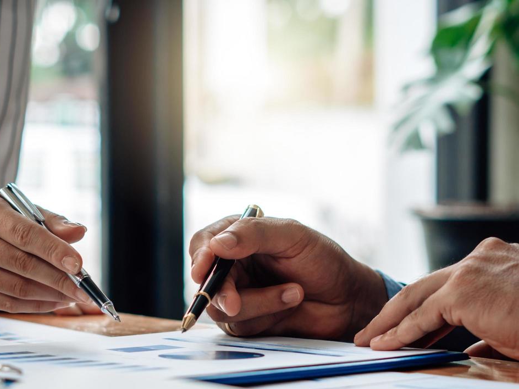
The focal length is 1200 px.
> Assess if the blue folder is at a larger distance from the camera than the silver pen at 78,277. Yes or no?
no
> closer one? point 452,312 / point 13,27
It's point 452,312.
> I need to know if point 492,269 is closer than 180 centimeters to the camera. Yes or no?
yes
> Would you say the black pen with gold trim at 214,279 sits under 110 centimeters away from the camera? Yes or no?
yes
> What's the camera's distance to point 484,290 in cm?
The camera is 75.4 centimeters from point 484,290.
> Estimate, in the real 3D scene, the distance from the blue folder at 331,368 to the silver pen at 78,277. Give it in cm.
It comes to 21.5 centimeters.
